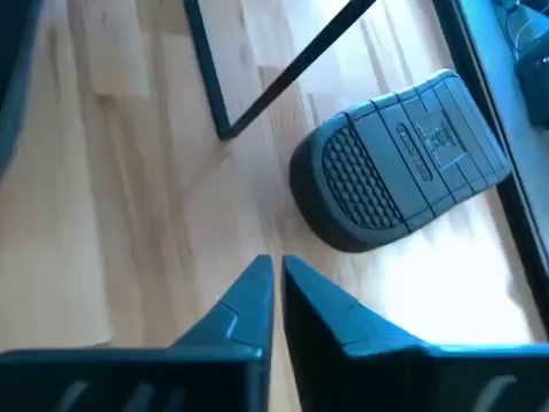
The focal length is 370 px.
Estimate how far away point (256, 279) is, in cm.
8.5
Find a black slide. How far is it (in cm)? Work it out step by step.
Pixel: (402, 160)
Opposite edges: (358, 105), (426, 223)
Span in the image = √((426 - 358)² + (223 - 105)²) = 136 px
Actual span ≈ 8.3 cm
Depth = focal length × actual span / span in the image = 370 × 8.3 / 136 = 22.6 cm
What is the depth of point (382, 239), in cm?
20.8
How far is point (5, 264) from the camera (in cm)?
18.3
